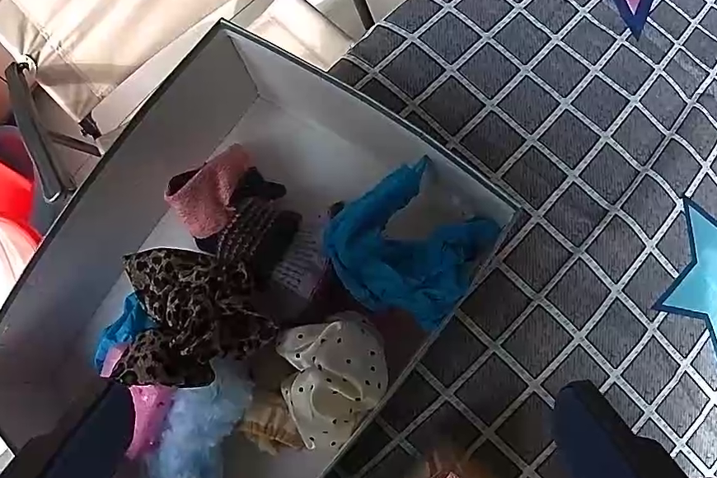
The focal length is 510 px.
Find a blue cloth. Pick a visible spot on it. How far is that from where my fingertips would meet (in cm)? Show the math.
Where the fingertips would meet: pixel (345, 375), depth ≈ 12.9 cm
Blue cloth: pixel (420, 277), depth ≈ 23.5 cm
Forward = object depth - fingertip depth = 23.5 - 12.9 = 10.6 cm
Right of the fingertips ≈ 3.6 cm
Down from the fingertips ≈ -1.7 cm
Straight-line distance = √(forward² + right² + down²) = √(10.6² + 3.6² + (-1.7)²) = 11.3 cm
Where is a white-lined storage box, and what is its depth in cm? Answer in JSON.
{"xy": [311, 132], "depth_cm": 35.2}
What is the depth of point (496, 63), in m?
0.354
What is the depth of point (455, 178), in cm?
26.0
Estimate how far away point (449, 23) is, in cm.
36.1
